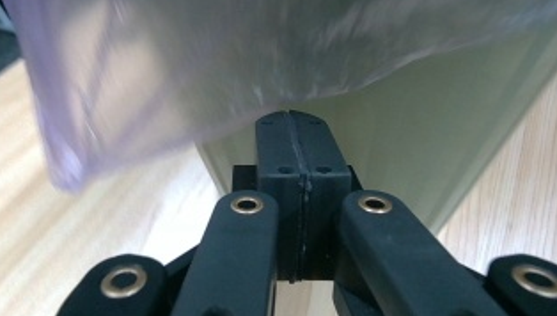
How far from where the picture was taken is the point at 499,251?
21.5cm

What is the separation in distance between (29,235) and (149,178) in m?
0.083

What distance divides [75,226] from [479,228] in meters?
0.244

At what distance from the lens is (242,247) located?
0.215ft

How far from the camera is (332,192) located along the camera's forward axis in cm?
8.7

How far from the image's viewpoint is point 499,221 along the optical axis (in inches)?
8.90

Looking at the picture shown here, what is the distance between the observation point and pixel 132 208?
0.808 feet

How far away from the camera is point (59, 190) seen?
0.851 ft

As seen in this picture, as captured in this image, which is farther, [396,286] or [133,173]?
[133,173]

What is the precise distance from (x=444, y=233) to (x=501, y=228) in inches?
1.24

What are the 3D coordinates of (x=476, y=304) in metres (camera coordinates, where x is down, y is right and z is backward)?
(0.020, 0.027, -0.054)

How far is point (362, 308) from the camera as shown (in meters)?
0.077

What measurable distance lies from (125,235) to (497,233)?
0.710 ft

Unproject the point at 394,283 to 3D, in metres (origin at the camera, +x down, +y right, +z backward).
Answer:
(0.018, 0.017, -0.059)

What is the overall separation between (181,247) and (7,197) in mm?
139

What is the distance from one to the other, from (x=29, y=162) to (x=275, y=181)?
0.269 m

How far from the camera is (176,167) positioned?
26.5 centimetres

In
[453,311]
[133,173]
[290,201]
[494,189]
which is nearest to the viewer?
[453,311]

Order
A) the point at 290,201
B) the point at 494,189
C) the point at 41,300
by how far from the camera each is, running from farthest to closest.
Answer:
the point at 494,189
the point at 41,300
the point at 290,201

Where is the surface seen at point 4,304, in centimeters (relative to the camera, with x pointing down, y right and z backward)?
(8.3, -15.5, -21.2)

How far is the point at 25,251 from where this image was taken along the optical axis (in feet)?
0.760

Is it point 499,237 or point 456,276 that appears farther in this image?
point 499,237

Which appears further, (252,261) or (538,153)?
(538,153)
